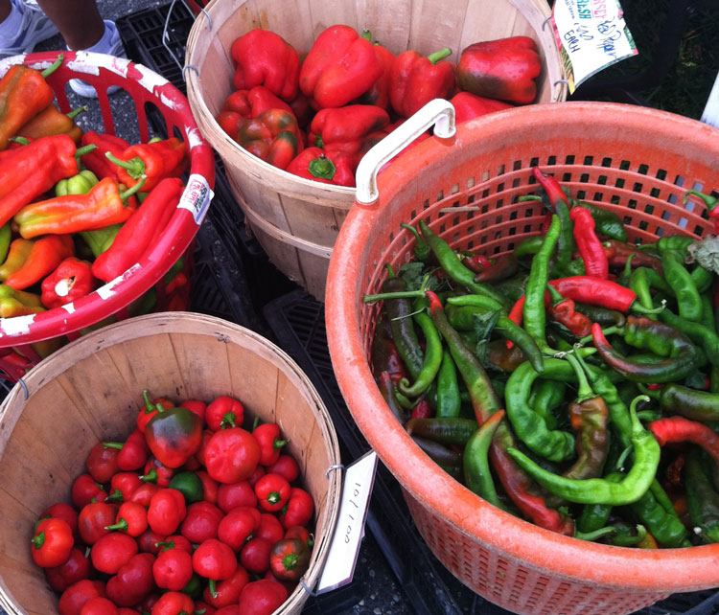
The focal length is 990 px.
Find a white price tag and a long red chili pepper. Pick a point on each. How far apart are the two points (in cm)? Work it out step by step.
White price tag: pixel (349, 524), depth ≈ 91.9 cm
Long red chili pepper: pixel (589, 243), depth ≈ 100.2 cm
Difference across the image ≈ 35.9 cm
Depth difference = 100.2 − 91.9 = 8.3 cm
Straight-line distance = √(difference across the image² + depth difference²) = √(35.9² + 8.3²) = 36.8 cm
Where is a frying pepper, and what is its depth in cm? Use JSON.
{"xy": [503, 431], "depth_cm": 88.1}
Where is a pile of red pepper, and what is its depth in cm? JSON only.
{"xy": [357, 94], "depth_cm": 121.7}
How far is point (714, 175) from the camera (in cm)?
94.9
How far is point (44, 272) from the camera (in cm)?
109.8
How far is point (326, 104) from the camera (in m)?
1.23
